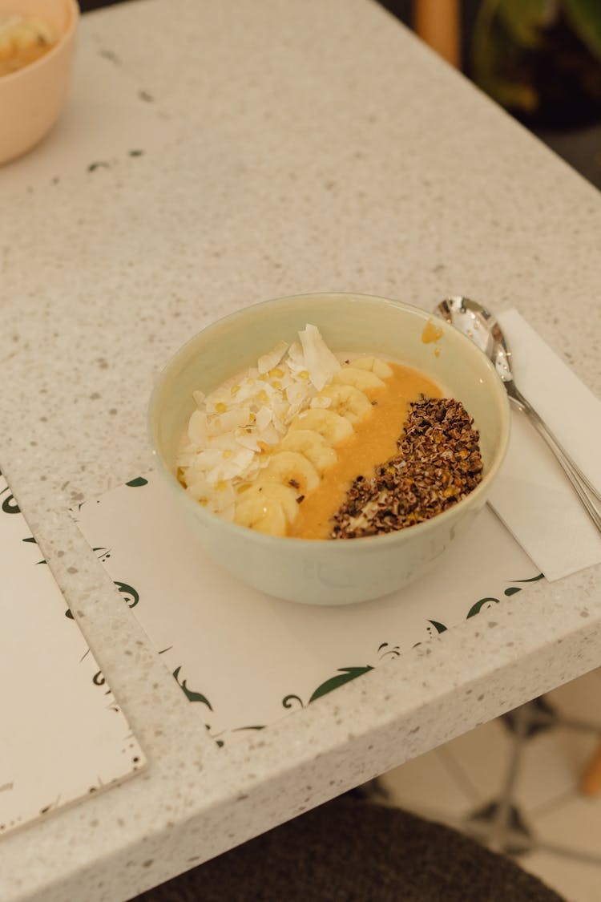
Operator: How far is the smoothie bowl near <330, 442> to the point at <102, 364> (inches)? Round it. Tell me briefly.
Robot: The estimated distance from the point at <102, 364> to the smoothie bowl near <330, 442> is 7 in.
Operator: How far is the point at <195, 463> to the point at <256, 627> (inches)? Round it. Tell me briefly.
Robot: The estimated distance from the point at <256, 627> to the point at <195, 463> is 3 in.
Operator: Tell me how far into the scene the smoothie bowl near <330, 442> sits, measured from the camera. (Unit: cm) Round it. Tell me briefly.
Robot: The distance from the camera to the smoothie bowl near <330, 442> is 62 cm.
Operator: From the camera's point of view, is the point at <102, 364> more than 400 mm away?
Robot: Yes.
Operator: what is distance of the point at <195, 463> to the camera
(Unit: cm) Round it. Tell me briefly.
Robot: The camera sees the point at <195, 463> at a depth of 62 cm.
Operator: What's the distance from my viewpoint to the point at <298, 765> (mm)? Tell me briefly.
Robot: Seen from the camera, the point at <298, 765> lies at a depth of 570 mm.
